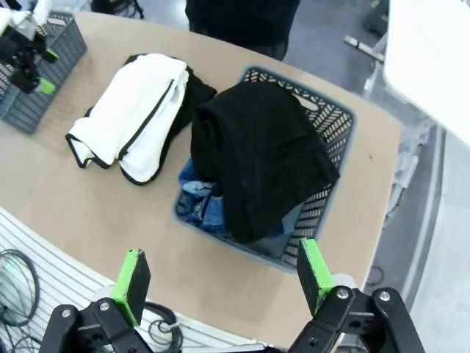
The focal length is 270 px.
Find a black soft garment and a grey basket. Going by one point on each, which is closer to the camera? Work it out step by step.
Black soft garment: pixel (257, 145), depth: about 36.8 cm
Grey basket: pixel (22, 109), depth: about 44.8 cm
Compare the depths: 36.8 < 44.8
Closer: black soft garment
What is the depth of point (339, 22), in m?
1.779
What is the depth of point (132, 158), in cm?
48.8
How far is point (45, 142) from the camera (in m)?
0.517
